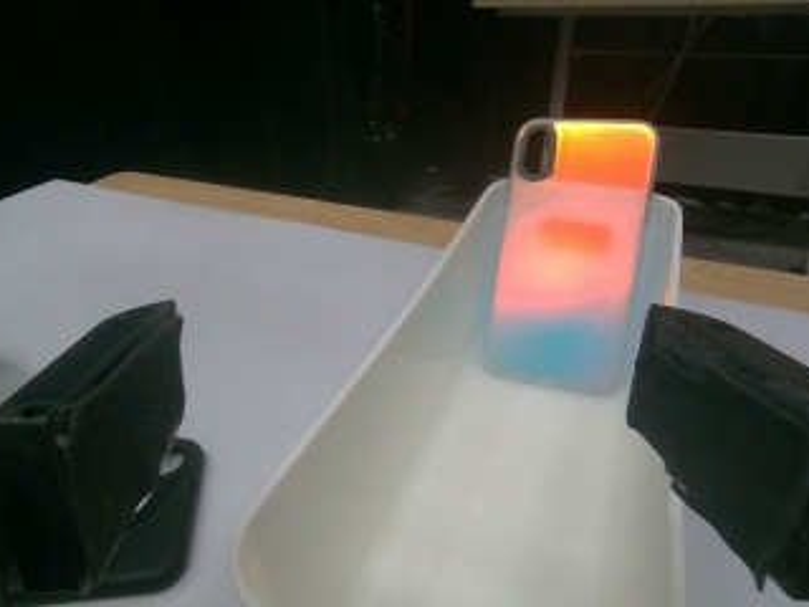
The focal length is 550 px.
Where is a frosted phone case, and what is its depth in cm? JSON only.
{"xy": [577, 203], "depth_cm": 29.7}
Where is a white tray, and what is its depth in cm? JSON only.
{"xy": [468, 486], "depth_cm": 25.3}
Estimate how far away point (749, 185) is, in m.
1.46
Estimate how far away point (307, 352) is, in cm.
34.9
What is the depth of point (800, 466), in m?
0.06
